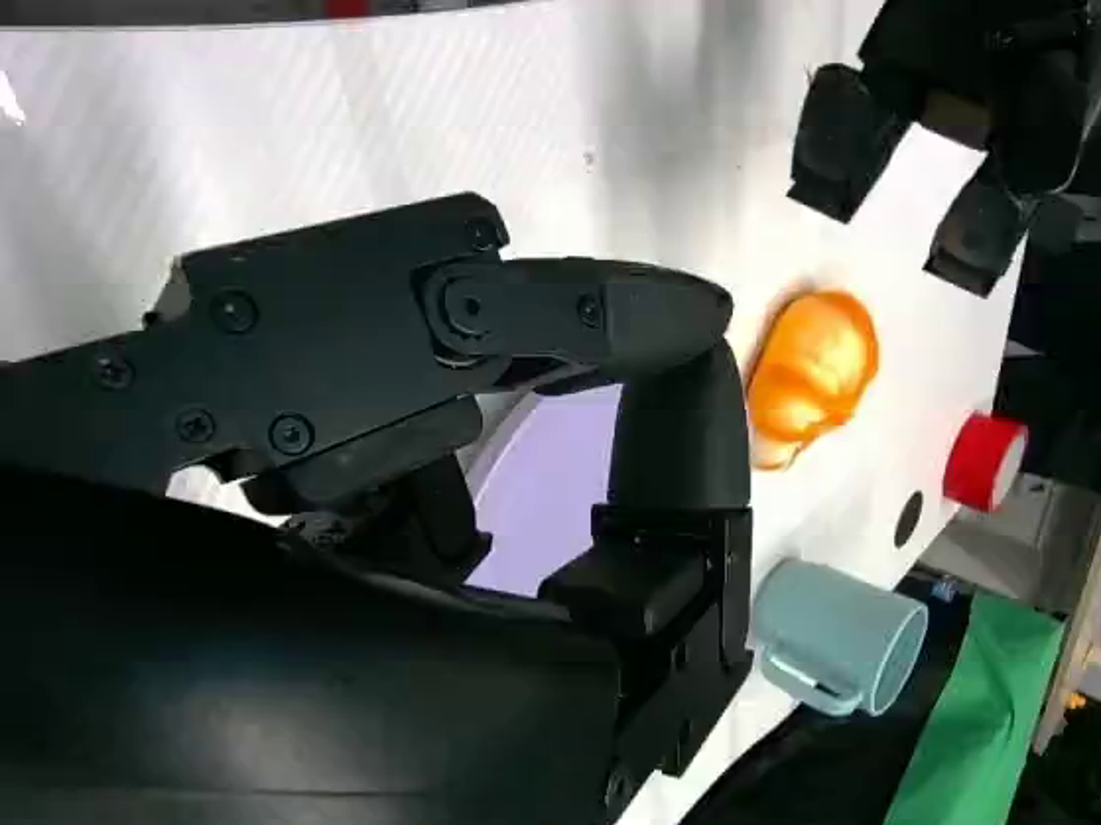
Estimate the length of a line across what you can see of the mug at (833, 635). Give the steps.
Real size ≈ 9.0 cm
Edges: (807, 704), (855, 579)
Apparent size = sqrt((855 - 807)^2 + (704 - 579)^2) = 134 px
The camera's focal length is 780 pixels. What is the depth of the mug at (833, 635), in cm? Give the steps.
Distance = focal length * real size / apparent size = 780 * 9.0 / 134 = 52.4 cm
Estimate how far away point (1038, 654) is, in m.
1.135
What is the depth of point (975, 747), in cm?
103.0
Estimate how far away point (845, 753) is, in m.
1.001
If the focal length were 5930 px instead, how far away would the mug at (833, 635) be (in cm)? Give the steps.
Distance = focal length * real size / apparent size = 5930 * 9.0 / 134 = 398.3 cm
